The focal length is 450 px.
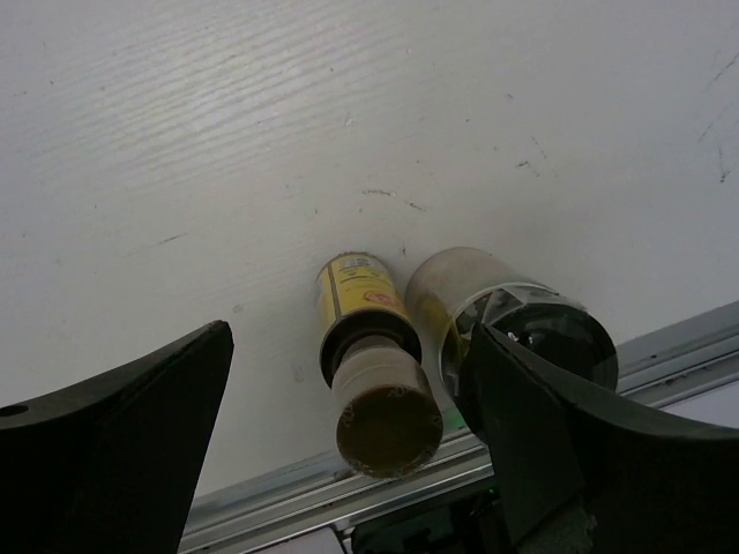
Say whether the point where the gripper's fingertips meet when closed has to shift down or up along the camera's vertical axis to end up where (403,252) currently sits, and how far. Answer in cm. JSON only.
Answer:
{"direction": "up", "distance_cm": 3.5}

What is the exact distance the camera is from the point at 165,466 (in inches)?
3.96

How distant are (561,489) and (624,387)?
0.861ft

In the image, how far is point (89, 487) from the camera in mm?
73

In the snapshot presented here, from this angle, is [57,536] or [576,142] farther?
[576,142]

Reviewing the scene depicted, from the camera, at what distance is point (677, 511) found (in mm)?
55

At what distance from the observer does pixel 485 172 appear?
0.828ft

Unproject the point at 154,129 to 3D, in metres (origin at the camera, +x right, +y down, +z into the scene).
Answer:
(-0.111, -0.079, 0.231)

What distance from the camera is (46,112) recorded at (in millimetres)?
224

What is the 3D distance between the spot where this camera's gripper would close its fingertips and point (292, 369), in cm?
13.1

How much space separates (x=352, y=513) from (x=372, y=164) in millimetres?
220

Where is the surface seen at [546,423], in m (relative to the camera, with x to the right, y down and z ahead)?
(0.034, 0.027, 0.087)

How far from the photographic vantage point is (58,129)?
8.92 inches

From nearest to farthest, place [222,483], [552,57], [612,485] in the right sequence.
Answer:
1. [612,485]
2. [552,57]
3. [222,483]

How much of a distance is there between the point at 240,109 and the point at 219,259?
3.16 inches

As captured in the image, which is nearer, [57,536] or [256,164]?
[57,536]

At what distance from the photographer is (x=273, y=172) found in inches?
9.52

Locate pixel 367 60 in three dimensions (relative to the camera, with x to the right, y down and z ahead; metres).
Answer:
(-0.001, -0.116, 0.233)

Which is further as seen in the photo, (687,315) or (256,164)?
(687,315)

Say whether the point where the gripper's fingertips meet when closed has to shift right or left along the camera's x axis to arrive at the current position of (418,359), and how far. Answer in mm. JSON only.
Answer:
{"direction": "right", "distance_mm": 24}

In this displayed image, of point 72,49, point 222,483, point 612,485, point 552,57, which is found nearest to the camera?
point 612,485

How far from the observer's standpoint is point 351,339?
152 mm

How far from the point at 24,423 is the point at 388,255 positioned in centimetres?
20.5

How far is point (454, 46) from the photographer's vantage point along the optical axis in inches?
9.26

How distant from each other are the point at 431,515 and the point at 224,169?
25.1 centimetres

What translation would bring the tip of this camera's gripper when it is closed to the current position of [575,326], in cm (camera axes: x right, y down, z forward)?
(7.9, -0.2, 0.9)

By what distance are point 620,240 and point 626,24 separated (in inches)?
4.65
